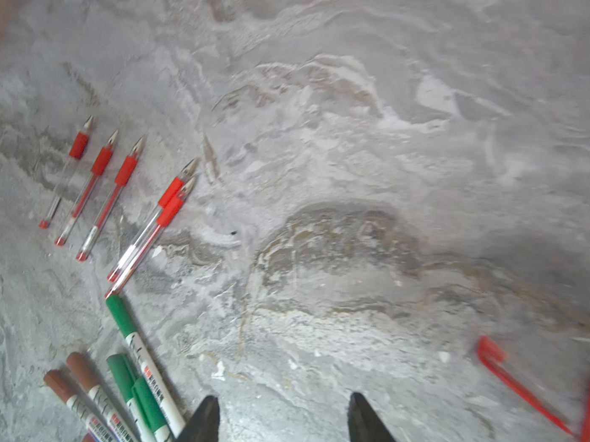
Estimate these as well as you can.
Q1. Forward gap along the approach axis between gripper tips and the green cap near (114, 301) in cm? A rough figure will do.
A1. 16 cm.

Q2. How far does the hand have to reach forward to get level with the green-capped marker near (142, 394) in cm? A rough figure will do.
A2. 10 cm.

Q3. Operator check: the green-capped marker near (142, 394) left or right of TCP?
A3. Left.

